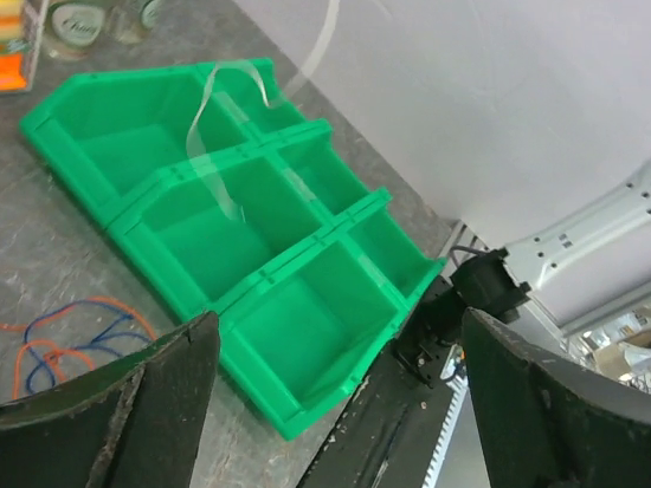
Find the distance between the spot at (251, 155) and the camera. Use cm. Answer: 48.9 cm
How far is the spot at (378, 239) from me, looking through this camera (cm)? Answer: 65.8 cm
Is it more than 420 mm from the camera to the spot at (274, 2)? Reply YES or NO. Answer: YES
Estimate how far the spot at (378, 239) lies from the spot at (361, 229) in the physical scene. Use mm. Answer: 27 mm
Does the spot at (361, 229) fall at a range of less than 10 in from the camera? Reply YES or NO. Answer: NO
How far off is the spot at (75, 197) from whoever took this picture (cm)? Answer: 43.6 cm
